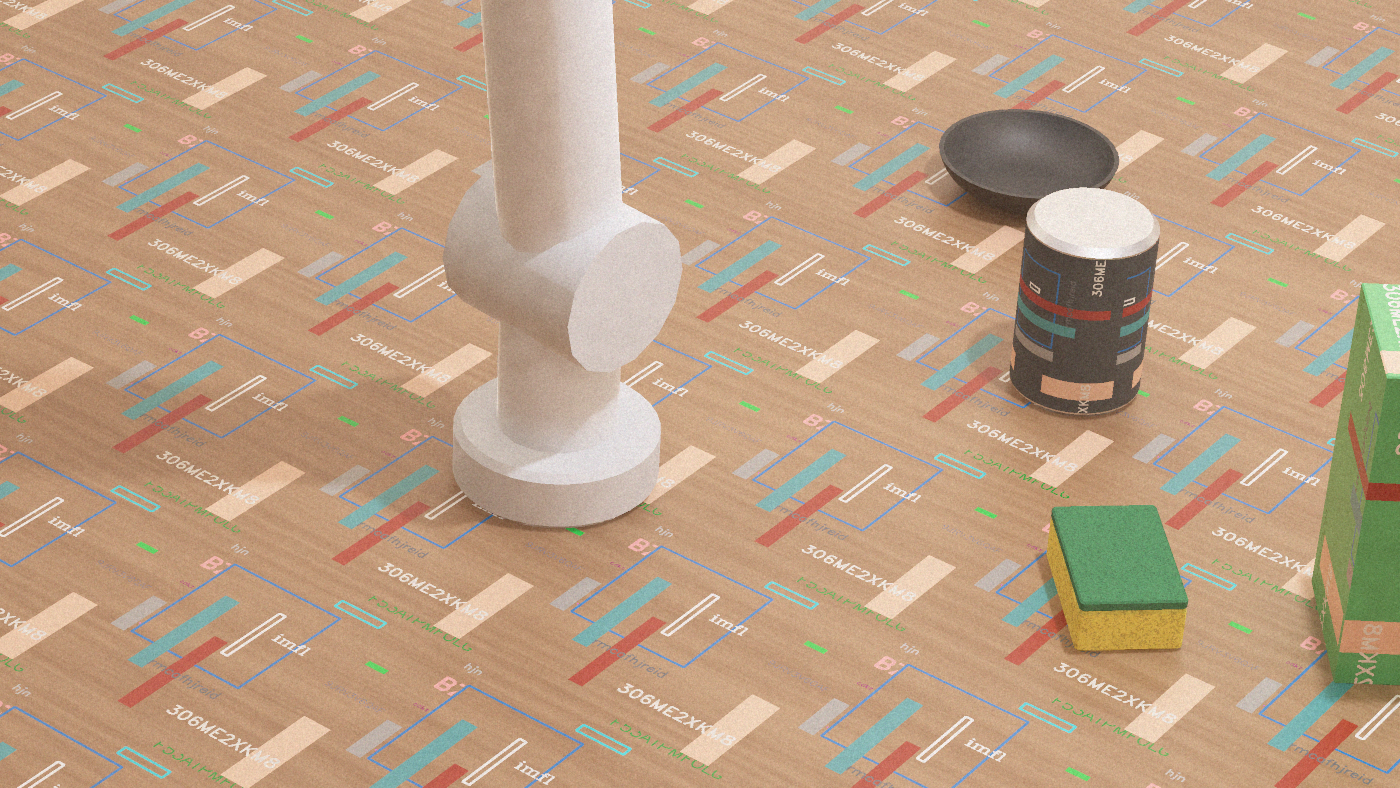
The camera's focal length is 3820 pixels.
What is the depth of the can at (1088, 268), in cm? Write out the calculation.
True size ≈ 12.7 cm
Opposite edges: (1072, 415), (1097, 188)
Size in pixels = √((1097 - 1072)² + (415 - 188)²) = 228 px
Distance from the camera = focal length × true size / size in pixels = 3820 × 12.7 / 228 = 212.8 cm
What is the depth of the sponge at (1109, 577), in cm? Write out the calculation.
True size ≈ 6.6 cm
Opposite edges: (1054, 579), (1179, 576)
Size in pixels = √((1179 - 1054)² + (579 - 576)²) = 125 px
Distance from the camera = focal length × true size / size in pixels = 3820 × 6.6 / 125 = 201.7 cm
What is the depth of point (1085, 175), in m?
2.353
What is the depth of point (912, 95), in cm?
244.6
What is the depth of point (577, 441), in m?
2.021
